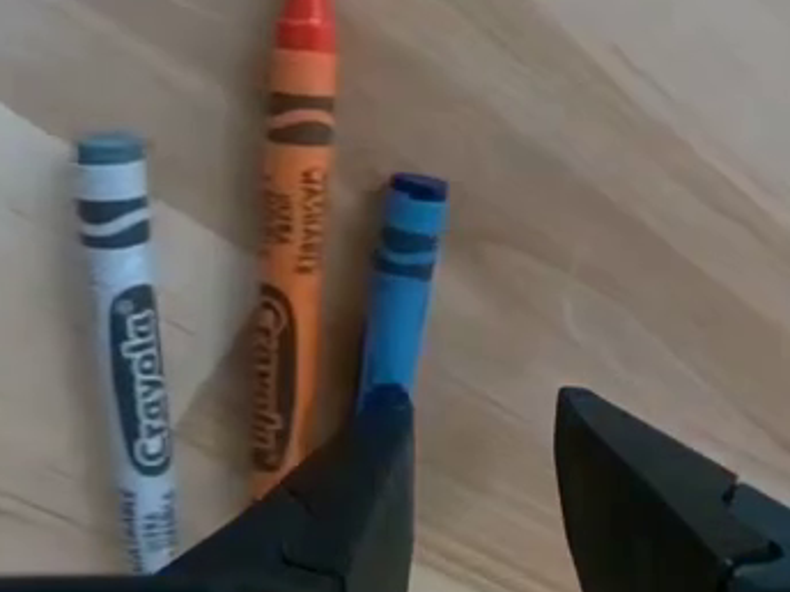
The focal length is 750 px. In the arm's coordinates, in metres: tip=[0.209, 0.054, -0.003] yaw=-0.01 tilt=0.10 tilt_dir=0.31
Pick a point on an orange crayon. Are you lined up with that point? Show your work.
Orange crayon: pixel (304, 60)
Where the gripper would land: (483, 386)
Offset right in the picture ≈ -0.025 m
Offset up in the picture ≈ 0.050 m
Picture right, in the arm's axes = (cos(yaw), sin(yaw)) = (cos(-0.01), sin(-0.01)) = (1.000, -0.010)
Picture up, in the arm's axes = (-sin(yaw), cos(yaw)) = (0.010, 1.000)
Move = offset right × picture right + offset up × picture up = -0.025 × (1.000, -0.010) + 0.050 × (0.010, 1.000) = (-0.025, 0.050) m
Target = tip + move = (0.209, 0.054) + (-0.025, 0.050) = (0.184, 0.104) m
Length of the move = √((-0.025)² + 0.050²) = 0.056 m
Lined up (within 0.02 m)? 0.056 ≥ 0.02, so no
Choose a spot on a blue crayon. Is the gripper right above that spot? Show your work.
Blue crayon: pixel (405, 253)
Where the gripper would land: (483, 386)
Offset right in the picture ≈ -0.012 m
Offset up in the picture ≈ 0.024 m
Picture right, in the arm's axes = (cos(yaw), sin(yaw)) = (cos(-0.01), sin(-0.01)) = (1.000, -0.010)
Picture up, in the arm's axes = (-sin(yaw), cos(yaw)) = (0.010, 1.000)
Move = offset right × picture right + offset up × picture up = -0.012 × (1.000, -0.010) + 0.024 × (0.010, 1.000) = (-0.012, 0.024) m
Target = tip + move = (0.209, 0.054) + (-0.012, 0.024) = (0.197, 0.078) m
Length of the move = √((-0.012)² + 0.024²) = 0.027 m
Lined up (within 0.02 m)? 0.027 ≥ 0.02, so no
